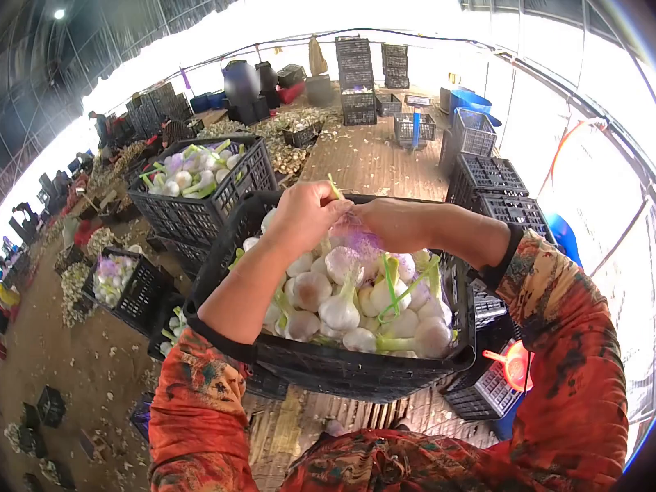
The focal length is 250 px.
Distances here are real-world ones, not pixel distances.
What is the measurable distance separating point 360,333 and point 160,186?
709mm

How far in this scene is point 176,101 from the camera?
14.186ft

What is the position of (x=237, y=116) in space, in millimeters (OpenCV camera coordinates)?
(-1686, -2461, 4080)

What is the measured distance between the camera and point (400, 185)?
2.31 meters

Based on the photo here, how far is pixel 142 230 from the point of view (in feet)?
8.45

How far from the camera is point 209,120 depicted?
4.53 metres

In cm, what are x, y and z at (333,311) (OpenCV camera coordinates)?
(0.8, 8.6, 32.3)

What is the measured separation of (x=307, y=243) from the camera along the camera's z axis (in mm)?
271

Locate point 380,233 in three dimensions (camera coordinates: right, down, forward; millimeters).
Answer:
(62, -15, 293)

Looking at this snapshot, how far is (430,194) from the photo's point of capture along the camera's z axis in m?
2.17

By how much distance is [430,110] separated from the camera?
376.4 centimetres

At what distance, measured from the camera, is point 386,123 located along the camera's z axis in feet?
10.59

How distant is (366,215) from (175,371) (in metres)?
0.27

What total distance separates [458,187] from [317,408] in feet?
4.48

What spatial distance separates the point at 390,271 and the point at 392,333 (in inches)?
4.01

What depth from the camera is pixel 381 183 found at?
7.602 feet
